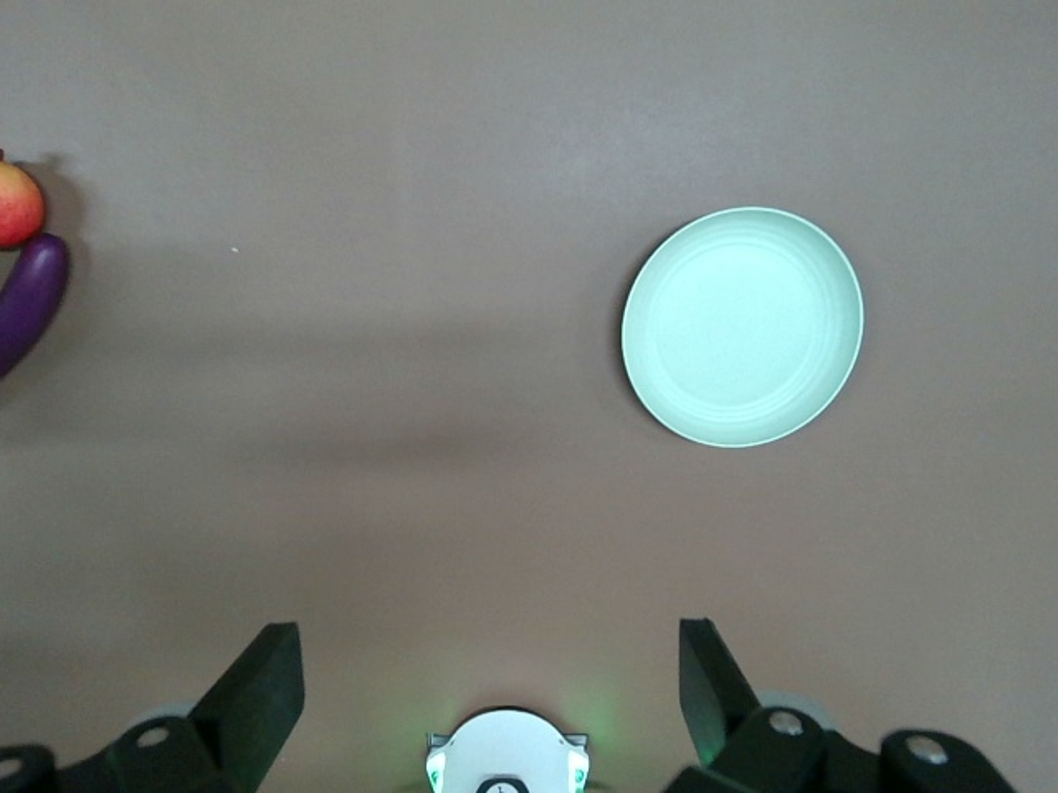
Splitting the photo down the middle, which half would be wrong to throw away if the eggplant is needed, left or right?
Options: left | right
Answer: left
Which half of the frame is the worse place to drop a tool that must not touch the eggplant, left or right?
Options: left | right
Answer: left
